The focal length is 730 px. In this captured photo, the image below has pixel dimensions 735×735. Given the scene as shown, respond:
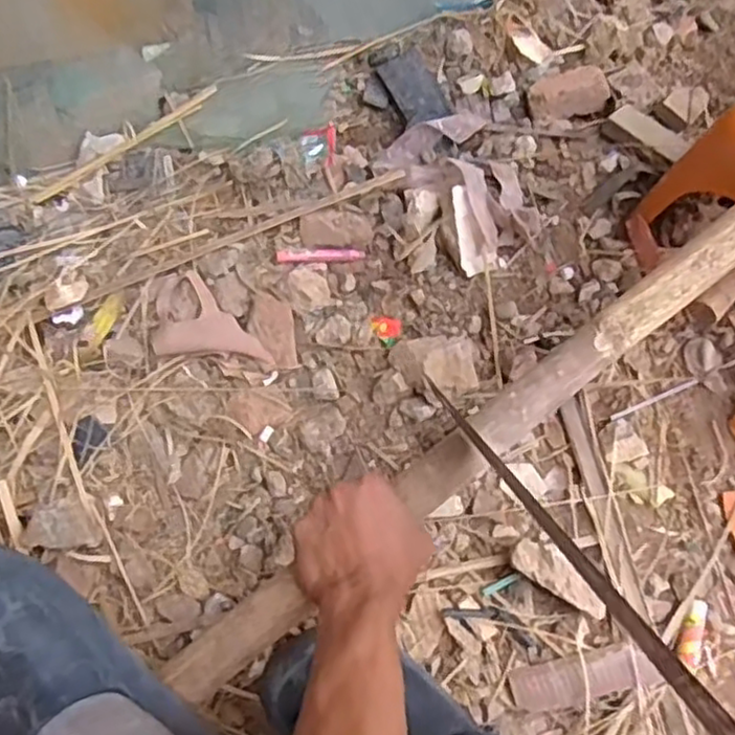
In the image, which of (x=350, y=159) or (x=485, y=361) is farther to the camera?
(x=350, y=159)

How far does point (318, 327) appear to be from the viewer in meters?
0.791

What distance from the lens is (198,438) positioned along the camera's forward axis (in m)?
0.715

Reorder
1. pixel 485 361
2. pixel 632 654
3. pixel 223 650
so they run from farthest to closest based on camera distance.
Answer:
pixel 485 361 > pixel 632 654 > pixel 223 650

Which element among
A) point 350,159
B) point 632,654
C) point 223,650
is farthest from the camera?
point 350,159

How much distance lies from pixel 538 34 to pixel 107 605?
83.6 cm

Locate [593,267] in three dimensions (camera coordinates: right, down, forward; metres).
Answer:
(0.245, -0.109, 0.794)

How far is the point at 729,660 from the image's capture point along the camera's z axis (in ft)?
2.199

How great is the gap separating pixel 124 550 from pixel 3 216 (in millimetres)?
372

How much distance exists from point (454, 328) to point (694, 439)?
0.885 feet

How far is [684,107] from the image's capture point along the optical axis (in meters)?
0.845

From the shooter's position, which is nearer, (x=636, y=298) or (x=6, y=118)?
(x=636, y=298)

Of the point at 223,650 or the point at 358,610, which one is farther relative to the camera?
the point at 223,650

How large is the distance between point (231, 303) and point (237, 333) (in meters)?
0.042

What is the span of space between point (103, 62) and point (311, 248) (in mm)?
316

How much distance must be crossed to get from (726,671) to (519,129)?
24.72 inches

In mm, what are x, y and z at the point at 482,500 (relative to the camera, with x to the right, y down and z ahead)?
(113, 131, 720)

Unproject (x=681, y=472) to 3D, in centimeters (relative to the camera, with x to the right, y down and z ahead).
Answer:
(31.5, 10.6, 73.5)

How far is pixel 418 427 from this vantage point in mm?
751

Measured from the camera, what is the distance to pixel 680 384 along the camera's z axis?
2.467 feet

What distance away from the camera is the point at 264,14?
879mm

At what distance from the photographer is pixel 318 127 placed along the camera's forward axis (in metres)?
0.864

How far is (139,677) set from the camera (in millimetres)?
512
